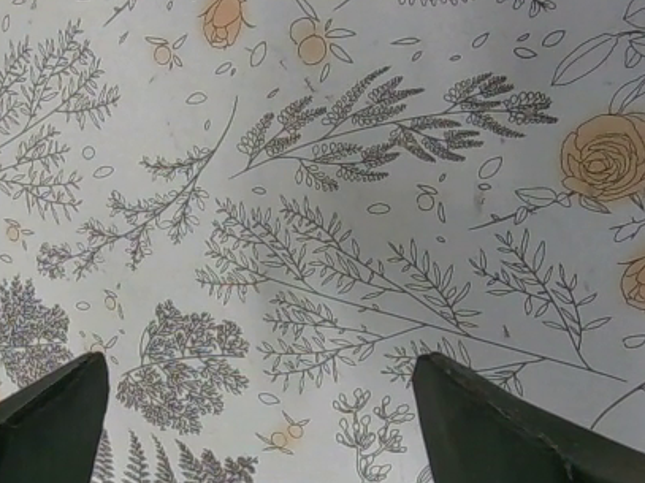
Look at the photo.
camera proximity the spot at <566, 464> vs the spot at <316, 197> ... The spot at <566, 464>.
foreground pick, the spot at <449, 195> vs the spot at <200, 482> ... The spot at <449, 195>.
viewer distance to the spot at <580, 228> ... 8.0 inches.
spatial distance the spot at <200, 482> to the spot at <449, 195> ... 6.4 inches.
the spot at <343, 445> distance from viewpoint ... 9.4 inches.
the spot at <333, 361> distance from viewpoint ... 9.3 inches.
